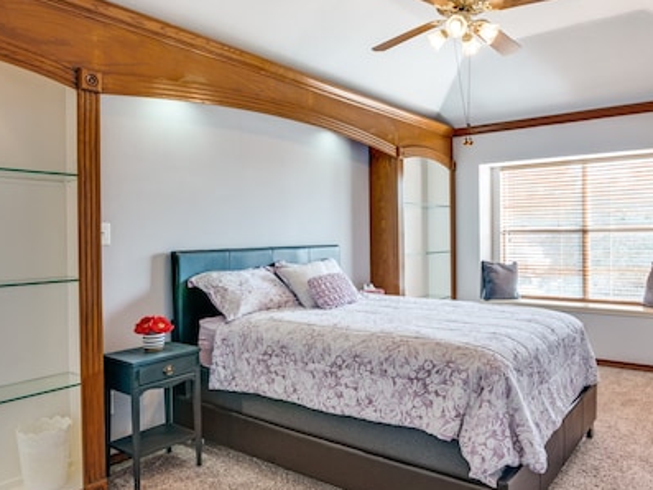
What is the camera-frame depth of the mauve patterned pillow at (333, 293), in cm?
381.9
